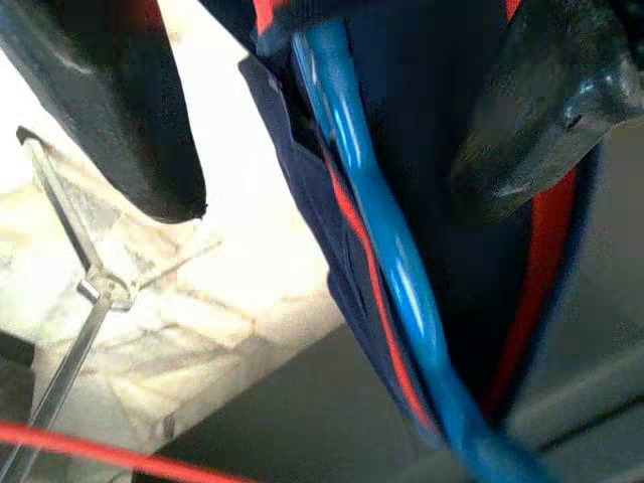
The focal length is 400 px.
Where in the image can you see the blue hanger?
(392, 253)

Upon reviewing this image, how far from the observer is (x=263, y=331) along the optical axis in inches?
42.00

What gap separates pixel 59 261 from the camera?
854 mm

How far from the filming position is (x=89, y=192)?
2.548 ft

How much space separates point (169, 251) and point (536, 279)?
887mm

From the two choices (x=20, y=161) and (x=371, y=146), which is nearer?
(x=371, y=146)

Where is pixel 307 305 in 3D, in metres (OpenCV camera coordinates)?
(-0.038, 0.151, 1.039)

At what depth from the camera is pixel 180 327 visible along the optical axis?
3.328ft

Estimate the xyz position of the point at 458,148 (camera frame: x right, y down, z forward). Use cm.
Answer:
(3.1, -2.2, 9.0)

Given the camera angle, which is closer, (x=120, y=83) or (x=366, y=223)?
(x=120, y=83)

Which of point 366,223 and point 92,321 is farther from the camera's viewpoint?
point 92,321

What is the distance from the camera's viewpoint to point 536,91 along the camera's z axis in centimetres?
6.1

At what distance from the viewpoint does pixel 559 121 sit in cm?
6.1

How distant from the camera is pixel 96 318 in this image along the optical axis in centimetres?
58.9

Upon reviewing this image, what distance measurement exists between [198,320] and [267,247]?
0.912 feet

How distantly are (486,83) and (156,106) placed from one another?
0.187 feet

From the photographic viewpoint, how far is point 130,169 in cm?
7.0

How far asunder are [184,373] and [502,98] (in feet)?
3.885
